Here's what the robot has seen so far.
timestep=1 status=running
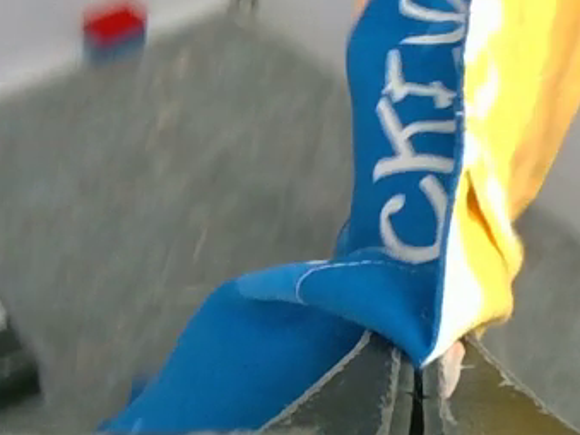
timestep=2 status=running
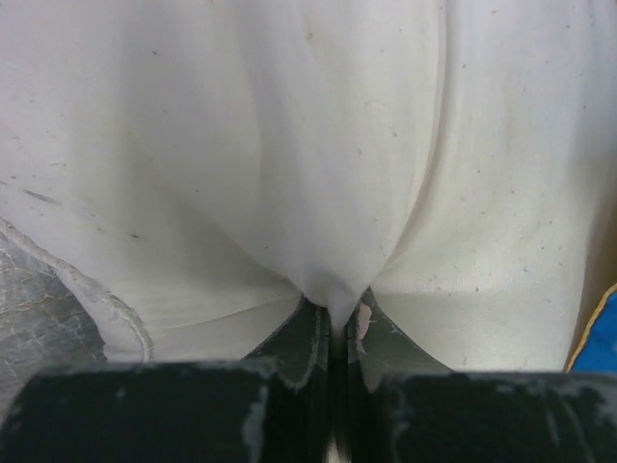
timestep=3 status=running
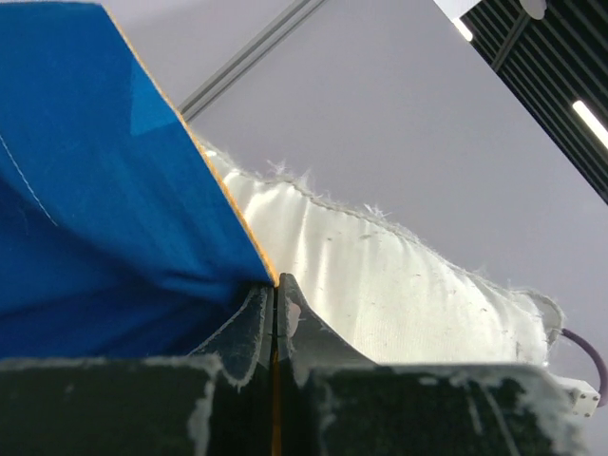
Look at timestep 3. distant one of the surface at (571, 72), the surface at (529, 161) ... The surface at (571, 72).
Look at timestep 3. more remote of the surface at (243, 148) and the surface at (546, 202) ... The surface at (243, 148).
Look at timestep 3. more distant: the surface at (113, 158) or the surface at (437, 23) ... The surface at (437, 23).
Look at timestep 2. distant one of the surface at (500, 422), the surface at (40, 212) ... The surface at (40, 212).
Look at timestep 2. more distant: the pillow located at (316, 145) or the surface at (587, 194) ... The surface at (587, 194).
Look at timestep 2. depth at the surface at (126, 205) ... 167 mm.
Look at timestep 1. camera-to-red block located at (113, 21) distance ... 905 mm.
